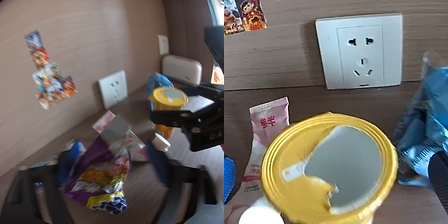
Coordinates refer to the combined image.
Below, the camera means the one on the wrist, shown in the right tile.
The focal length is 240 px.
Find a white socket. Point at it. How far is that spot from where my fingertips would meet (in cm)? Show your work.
Where the fingertips would meet: at (332, 156), depth ≈ 12.9 cm
White socket: at (360, 51), depth ≈ 24.0 cm
Forward = object depth - fingertip depth = 24.0 - 12.9 = 11.1 cm
Right of the fingertips ≈ 2.8 cm
Down from the fingertips ≈ -7.6 cm
Straight-line distance = √(forward² + right² + down²) = √(11.1² + 2.8² + (-7.6)²) = 13.7 cm
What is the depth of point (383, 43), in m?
0.231
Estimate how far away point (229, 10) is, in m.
0.234
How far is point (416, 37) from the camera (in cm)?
23.1
